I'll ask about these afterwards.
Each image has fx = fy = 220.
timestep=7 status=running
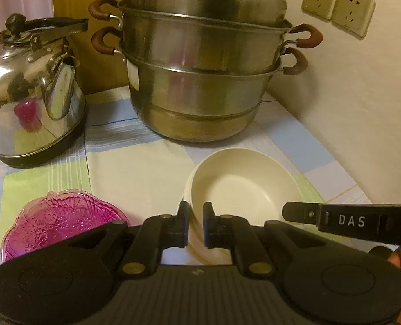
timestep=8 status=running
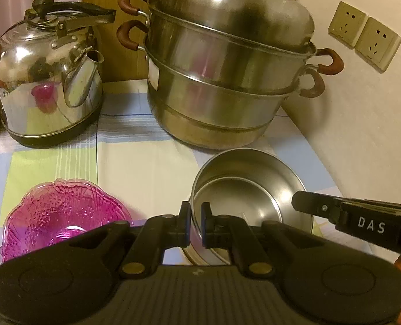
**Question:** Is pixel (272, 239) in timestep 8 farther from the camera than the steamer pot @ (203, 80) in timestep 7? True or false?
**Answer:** false

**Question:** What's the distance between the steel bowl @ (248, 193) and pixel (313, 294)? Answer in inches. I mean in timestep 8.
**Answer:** about 6.9 inches

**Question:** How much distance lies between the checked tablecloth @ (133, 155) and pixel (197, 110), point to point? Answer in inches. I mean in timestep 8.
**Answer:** about 5.2 inches

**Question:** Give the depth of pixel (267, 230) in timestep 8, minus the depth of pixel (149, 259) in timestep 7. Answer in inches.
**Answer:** 1.0 inches

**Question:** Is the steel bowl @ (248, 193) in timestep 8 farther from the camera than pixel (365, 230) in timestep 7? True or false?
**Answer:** true

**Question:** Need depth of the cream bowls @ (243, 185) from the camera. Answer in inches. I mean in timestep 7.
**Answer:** about 9.1 inches

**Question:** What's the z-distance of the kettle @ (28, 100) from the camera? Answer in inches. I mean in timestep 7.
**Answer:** about 9.2 inches

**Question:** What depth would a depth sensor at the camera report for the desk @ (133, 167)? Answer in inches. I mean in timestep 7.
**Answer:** about 13.0 inches

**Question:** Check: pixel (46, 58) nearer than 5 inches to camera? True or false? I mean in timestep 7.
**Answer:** false

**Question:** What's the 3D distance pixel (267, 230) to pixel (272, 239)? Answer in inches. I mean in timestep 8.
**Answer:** about 0.3 inches

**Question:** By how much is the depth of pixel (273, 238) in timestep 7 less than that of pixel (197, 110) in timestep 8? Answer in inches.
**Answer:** 8.9 inches

